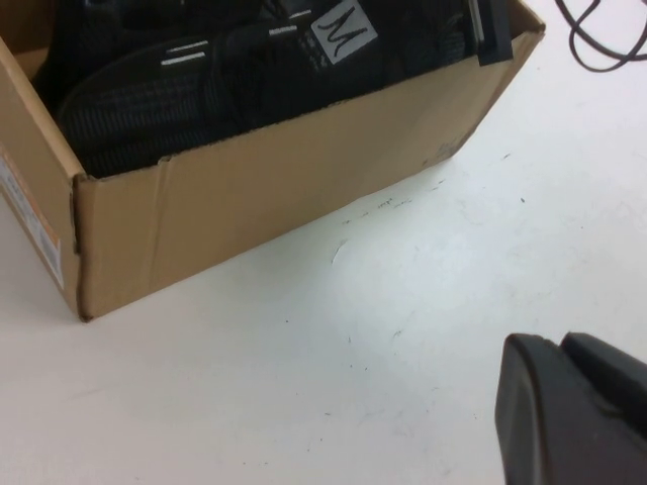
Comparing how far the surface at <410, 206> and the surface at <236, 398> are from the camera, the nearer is the surface at <236, 398>.
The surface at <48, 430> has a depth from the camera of 301 millimeters.
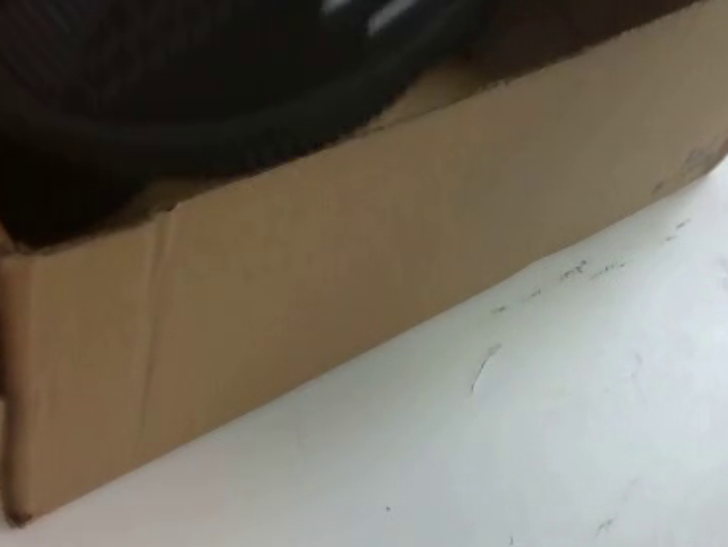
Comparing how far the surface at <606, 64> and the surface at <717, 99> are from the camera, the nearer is the surface at <606, 64>.
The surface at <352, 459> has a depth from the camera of 374 millimeters.
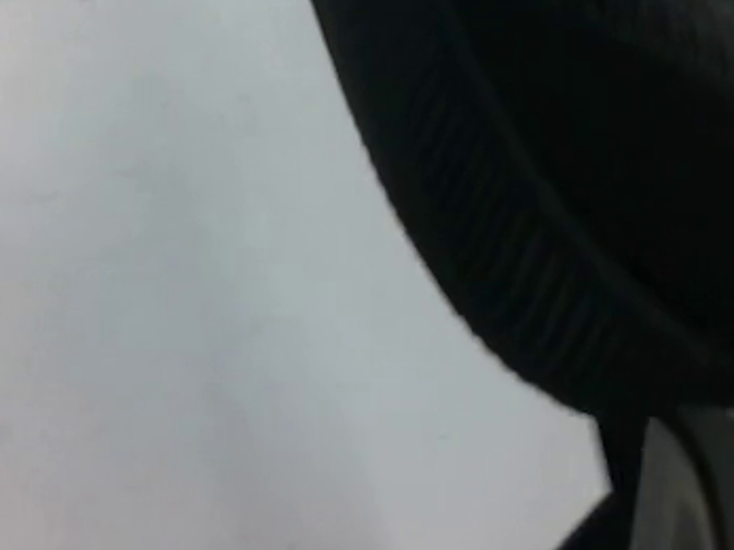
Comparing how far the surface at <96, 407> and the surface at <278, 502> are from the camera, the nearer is the surface at <96, 407>.
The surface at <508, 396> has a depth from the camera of 716 millimeters.
